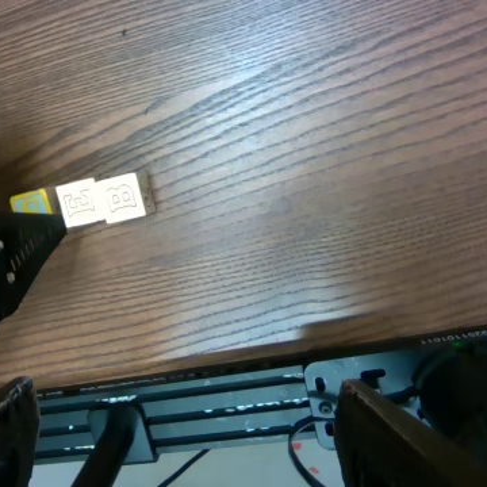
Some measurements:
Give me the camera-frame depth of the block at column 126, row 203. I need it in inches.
11.9 in from the camera.
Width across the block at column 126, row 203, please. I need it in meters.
I'd estimate 0.036 m.
